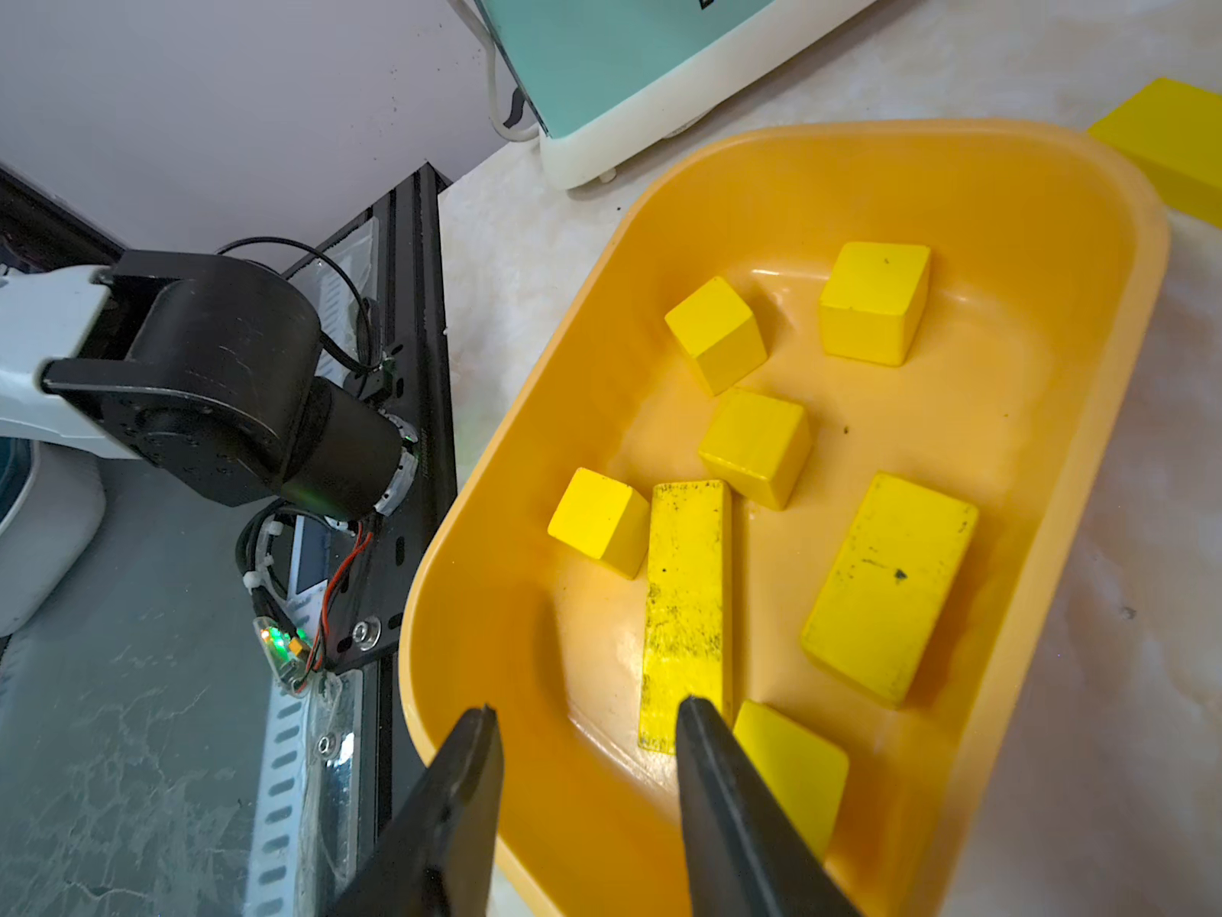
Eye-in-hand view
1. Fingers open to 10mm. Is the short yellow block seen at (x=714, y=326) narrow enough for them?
no
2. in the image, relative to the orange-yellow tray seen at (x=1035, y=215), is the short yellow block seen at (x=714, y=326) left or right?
left
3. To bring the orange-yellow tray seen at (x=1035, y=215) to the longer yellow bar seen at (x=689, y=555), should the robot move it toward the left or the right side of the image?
left
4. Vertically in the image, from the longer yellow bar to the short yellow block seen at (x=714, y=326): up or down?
up
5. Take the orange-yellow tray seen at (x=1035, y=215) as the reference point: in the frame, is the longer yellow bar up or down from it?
down
